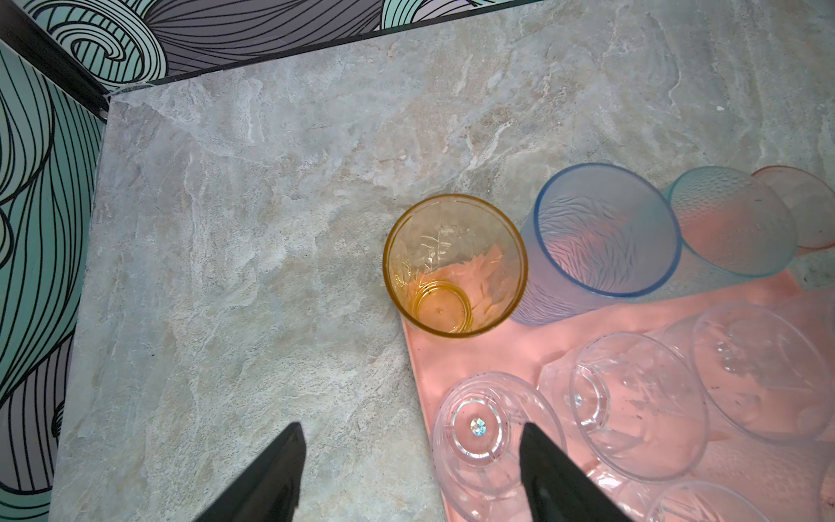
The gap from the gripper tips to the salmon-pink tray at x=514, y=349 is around 0.221 m.
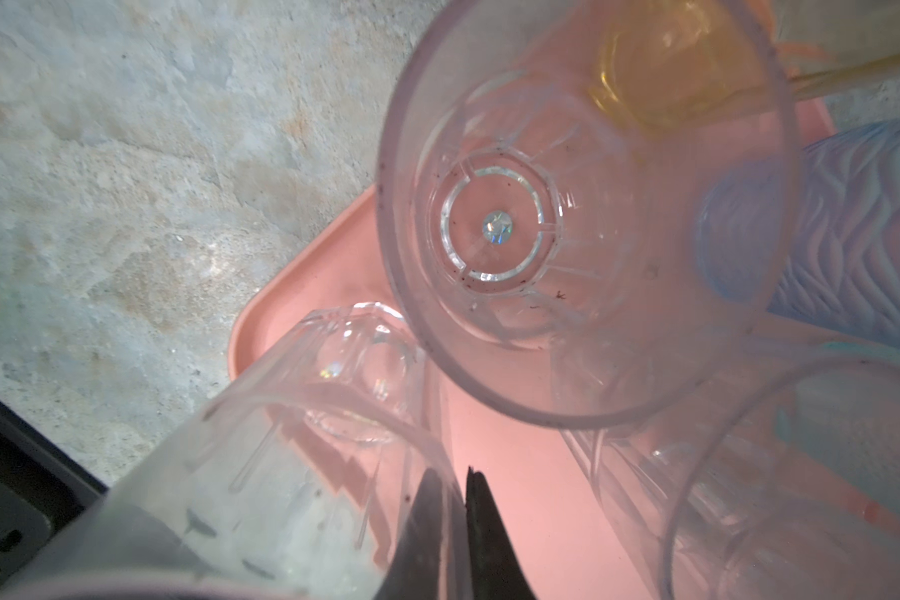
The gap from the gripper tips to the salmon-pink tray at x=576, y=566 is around 0.148 m.
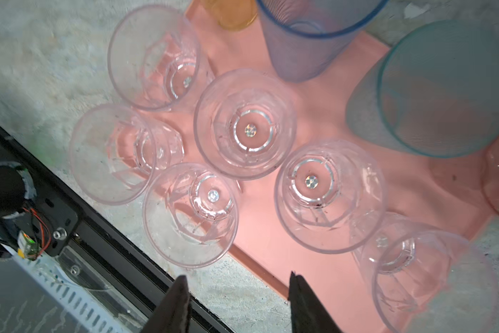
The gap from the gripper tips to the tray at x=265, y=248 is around 0.200 m.
